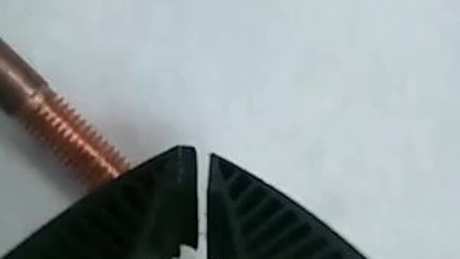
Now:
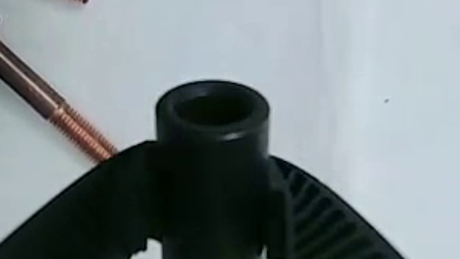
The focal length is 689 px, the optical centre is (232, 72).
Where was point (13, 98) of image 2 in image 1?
out of view
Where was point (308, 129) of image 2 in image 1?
out of view
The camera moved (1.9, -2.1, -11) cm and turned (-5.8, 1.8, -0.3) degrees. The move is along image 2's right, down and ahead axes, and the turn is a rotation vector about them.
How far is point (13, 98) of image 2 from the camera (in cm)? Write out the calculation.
Same point in image 1: out of view, so can't triangulate
Depth: about 24.6 cm
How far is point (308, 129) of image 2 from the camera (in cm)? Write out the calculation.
Same point in image 1: out of view, so can't triangulate
Depth: about 25.2 cm
